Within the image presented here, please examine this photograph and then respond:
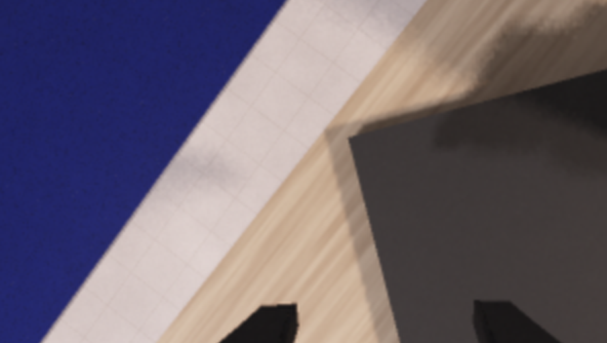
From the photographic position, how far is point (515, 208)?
0.491 ft

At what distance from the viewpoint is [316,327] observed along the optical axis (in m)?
0.17

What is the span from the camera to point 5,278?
950 millimetres

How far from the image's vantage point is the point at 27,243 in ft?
3.09

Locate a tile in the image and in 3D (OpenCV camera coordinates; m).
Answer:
(530, 233), at (0.078, 0.021, 0.148)

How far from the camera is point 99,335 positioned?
0.19 meters

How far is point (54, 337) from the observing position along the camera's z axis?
0.650 ft

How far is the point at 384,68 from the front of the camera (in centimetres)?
17.1
